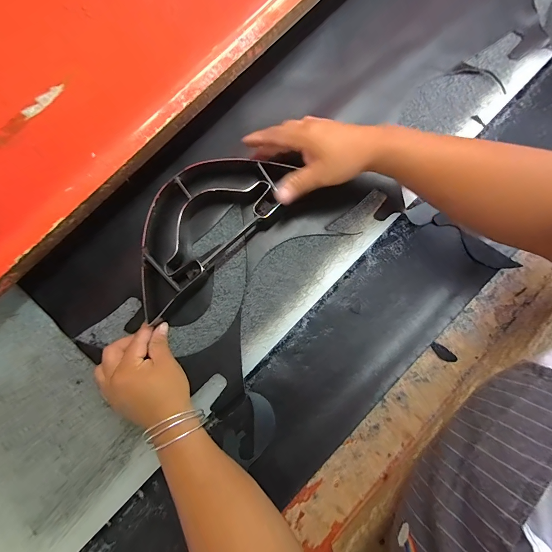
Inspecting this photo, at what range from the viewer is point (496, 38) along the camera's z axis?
440 mm

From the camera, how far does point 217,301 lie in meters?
0.393

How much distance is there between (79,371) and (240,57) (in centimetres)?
42.2

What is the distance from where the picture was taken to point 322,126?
1.111 feet

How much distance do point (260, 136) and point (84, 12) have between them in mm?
180

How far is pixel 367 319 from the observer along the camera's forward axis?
418 mm

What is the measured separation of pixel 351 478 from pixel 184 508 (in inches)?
7.59

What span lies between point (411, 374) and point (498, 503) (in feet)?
0.704

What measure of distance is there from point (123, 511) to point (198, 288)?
11.22 inches

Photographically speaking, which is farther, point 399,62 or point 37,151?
point 399,62

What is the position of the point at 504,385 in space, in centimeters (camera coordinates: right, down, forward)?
(17.9, 8.5, 24.6)

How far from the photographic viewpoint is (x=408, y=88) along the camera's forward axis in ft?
1.420

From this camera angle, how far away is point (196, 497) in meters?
0.290

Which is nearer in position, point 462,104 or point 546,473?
point 546,473

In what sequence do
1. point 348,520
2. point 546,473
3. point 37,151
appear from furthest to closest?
point 348,520 → point 37,151 → point 546,473

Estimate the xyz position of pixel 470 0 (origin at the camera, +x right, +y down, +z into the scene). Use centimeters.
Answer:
(27.8, -39.2, 44.7)

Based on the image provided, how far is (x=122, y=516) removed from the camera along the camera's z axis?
0.380 metres

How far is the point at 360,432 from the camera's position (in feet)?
1.232

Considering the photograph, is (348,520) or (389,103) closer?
(348,520)

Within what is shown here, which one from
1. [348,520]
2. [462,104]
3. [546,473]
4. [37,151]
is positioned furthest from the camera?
[462,104]

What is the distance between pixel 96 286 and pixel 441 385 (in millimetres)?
455

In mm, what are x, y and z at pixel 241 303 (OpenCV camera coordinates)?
(-43, 35, 392)

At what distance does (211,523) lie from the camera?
11.13 inches
